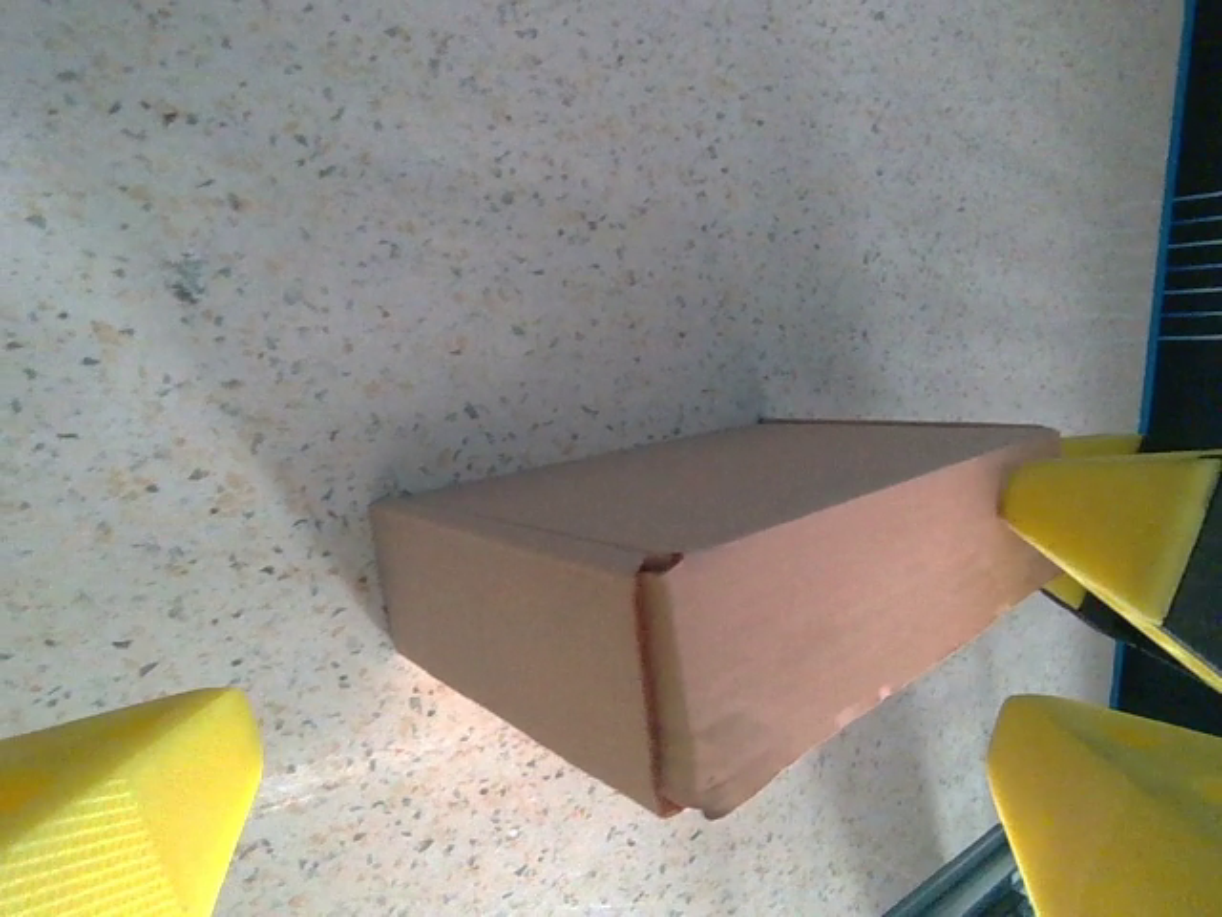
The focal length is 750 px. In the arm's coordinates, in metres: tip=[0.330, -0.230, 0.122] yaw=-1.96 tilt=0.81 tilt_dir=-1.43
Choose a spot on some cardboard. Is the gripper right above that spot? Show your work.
Cardboard: at (680, 612)
Going straight down, the gripper lands at: (311, 566)
Offset right in the picture ≈ 0.018 m
Offset up in the picture ≈ 0.009 m (measured in the arm's xy plane; from this camera angle, the point appears below the landing spot)
Picture right, in the arm's axes = (cos(yaw), sin(yaw)) = (cos(-1.96), sin(-1.96)) = (-0.379, -0.925)
Picture up, in the arm's axes = (-sin(yaw), cos(yaw)) = (0.925, -0.379)
Move = offset right × picture right + offset up × picture up = 0.018 × (-0.379, -0.925) + 0.009 × (0.925, -0.379) = (0.002, -0.020) m
Goal = tip + move = (0.330, -0.230) + (0.002, -0.020) = (0.332, -0.250) m
Length of the move = √(0.002² + (-0.020)²) = 0.02010 m
Lined up (within 0.02 m)? 0.02010 ≥ 0.02, so no
